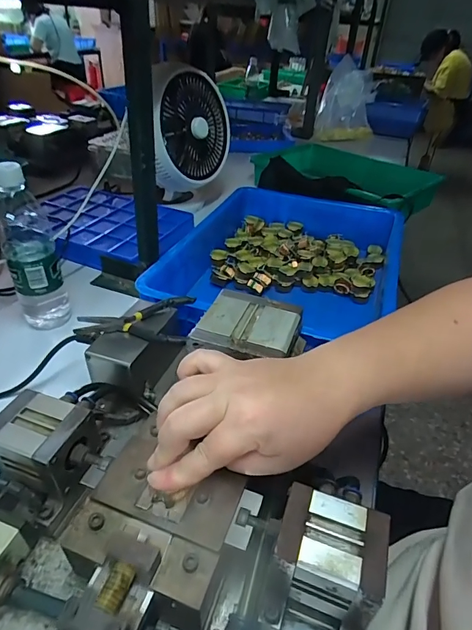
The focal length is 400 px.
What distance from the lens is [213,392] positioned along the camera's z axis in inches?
10.64

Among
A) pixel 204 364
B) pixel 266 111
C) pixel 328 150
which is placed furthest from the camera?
pixel 266 111

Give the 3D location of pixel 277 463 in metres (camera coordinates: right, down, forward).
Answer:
(0.028, 0.102, 0.272)

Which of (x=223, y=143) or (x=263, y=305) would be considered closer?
(x=263, y=305)

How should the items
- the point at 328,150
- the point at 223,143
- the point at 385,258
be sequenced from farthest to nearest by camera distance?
the point at 328,150, the point at 223,143, the point at 385,258

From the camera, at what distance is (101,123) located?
47.82 inches

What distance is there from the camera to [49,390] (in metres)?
0.502

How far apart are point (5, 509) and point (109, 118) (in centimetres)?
119.8

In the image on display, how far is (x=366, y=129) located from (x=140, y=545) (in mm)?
1648

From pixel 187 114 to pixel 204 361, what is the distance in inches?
26.16

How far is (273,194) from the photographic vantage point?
0.796 m

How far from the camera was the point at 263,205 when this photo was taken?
0.806 meters

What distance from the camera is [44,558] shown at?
0.988 feet

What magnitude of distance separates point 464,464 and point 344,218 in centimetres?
95.0

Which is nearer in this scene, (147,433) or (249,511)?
(249,511)

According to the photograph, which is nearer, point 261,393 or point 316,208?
point 261,393

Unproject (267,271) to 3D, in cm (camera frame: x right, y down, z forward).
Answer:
(5.2, -7.2, 65.5)

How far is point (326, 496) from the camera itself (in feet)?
0.870

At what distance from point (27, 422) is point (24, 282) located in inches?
10.99

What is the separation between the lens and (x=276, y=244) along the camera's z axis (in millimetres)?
721

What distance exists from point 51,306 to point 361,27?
261.4cm

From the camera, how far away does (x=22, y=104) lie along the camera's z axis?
3.980 ft

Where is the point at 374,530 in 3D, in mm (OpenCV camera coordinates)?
(87, 136, 249)
